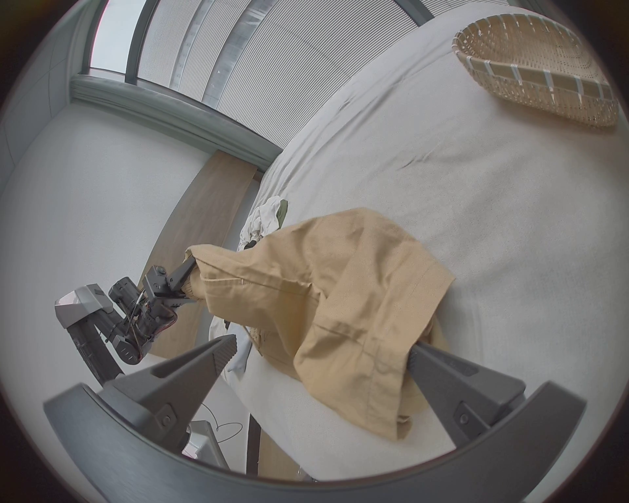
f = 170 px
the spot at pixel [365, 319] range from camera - 11.6 cm
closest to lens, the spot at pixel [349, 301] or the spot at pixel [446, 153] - the spot at pixel [349, 301]
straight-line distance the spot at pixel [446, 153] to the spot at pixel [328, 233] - 19.0 cm
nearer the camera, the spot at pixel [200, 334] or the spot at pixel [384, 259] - the spot at pixel [384, 259]
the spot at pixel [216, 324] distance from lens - 69.8 cm
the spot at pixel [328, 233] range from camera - 23.5 cm
